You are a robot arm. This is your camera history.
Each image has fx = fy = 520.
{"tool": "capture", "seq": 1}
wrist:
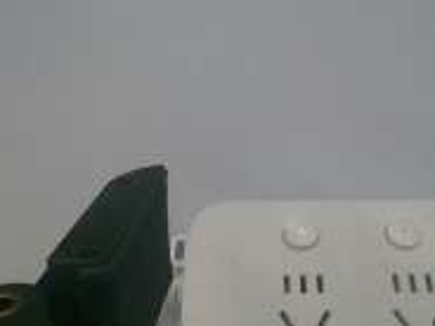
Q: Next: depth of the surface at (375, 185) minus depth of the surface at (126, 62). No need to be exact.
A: -3 inches
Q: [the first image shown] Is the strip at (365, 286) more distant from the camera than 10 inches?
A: Nope
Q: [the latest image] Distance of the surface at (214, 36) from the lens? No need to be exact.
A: 13 inches
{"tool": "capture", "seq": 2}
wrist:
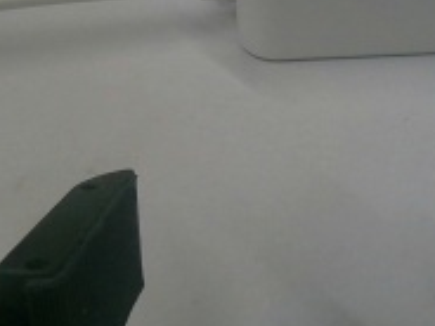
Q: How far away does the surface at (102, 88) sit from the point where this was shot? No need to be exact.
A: 8 inches
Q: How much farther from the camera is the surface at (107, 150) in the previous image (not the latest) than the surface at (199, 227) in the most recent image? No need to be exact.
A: 5 inches
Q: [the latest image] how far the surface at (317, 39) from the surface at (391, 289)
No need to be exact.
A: 4 inches
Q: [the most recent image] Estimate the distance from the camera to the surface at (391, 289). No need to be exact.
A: 5 inches
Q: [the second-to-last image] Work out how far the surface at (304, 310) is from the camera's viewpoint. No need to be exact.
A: 7 inches
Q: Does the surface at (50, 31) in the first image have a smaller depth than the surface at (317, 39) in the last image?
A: Nope
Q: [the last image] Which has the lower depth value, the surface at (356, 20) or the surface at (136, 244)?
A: The surface at (136, 244)
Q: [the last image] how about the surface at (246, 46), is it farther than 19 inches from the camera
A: Nope
